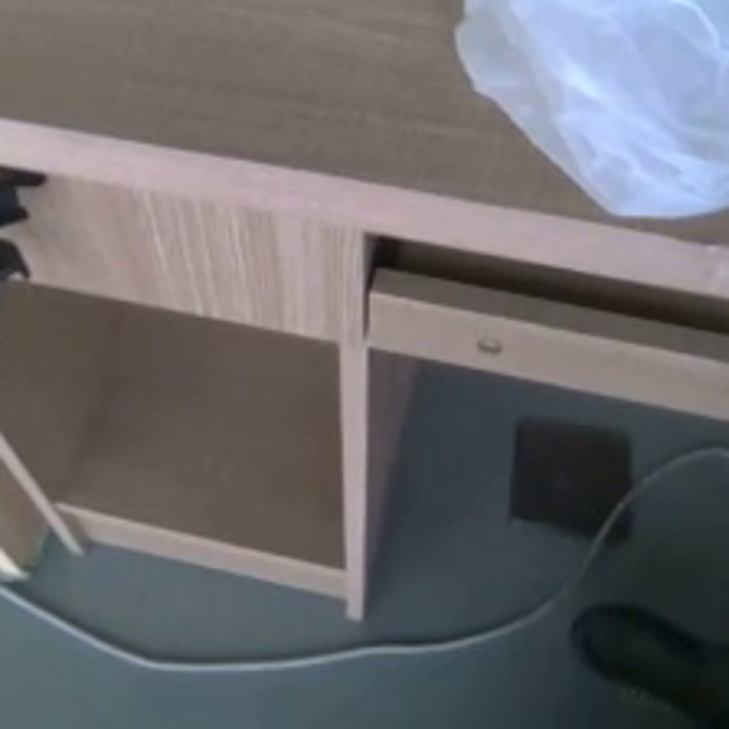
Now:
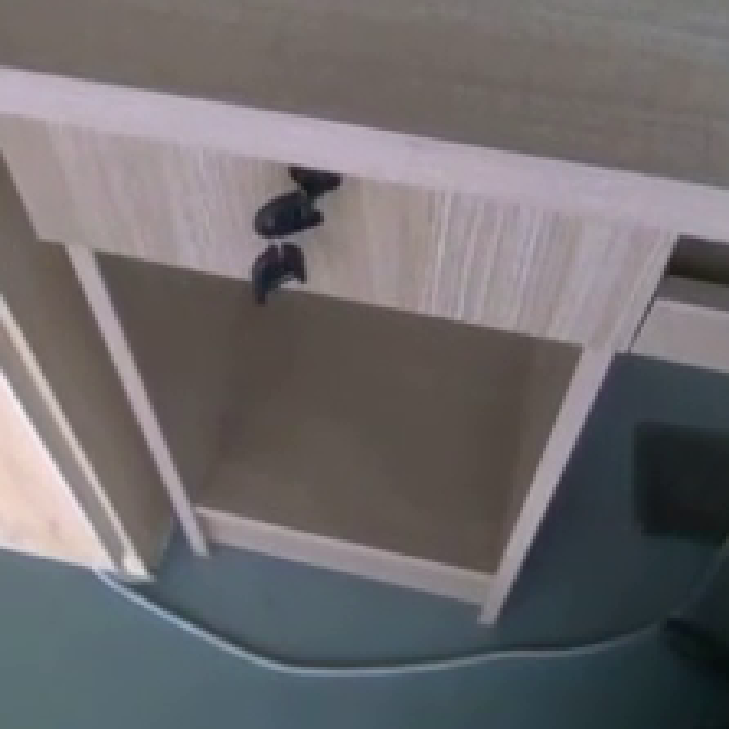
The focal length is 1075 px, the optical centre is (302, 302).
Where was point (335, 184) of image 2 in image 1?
[39, 182]
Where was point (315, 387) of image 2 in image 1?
[184, 385]
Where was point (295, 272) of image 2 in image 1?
[16, 266]
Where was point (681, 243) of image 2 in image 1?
[369, 237]
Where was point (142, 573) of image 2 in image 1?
[14, 571]
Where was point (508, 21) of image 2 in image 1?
[190, 18]
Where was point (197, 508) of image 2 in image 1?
[61, 506]
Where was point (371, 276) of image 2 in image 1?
[107, 271]
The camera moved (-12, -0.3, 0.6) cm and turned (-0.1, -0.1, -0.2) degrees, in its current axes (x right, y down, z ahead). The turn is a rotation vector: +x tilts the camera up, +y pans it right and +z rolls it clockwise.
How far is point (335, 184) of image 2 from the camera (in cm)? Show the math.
In image 1: (39, 182)
Lens distortion: small
Corrected for the turn = (39, 182) rotated by (0.1, 0.1, 0.2) degrees = (41, 179)
Shift in x = 41 − 335 = -294 px
Pixels from centre = 41 − 302 = -261 px
Depth = (focal length × move right − pixels from centre × move ahead) / shift = (1075 × (-12) − (-261) × 0.6) / (-294) = (-12900 − (-156.6)) / (-294) = -12743.4 / (-294) = 43.3 cm
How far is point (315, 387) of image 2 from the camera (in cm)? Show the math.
In image 1: (184, 385)
Lens distortion: small
Corrected for the turn = (184, 385) rotated by (0.1, 0.1, 0.2) degrees = (186, 383)
Shift in x = 186 − 315 = -129 px
Pixels from centre = 186 − 302 = -116 px
Depth = (focal length × move right − pixels from centre × move ahead) / shift = (1075 × (-12) − (-116) × 0.6) / (-129) = (-12900 − (-69.6)) / (-129) = -12830.4 / (-129) = 99.5 cm
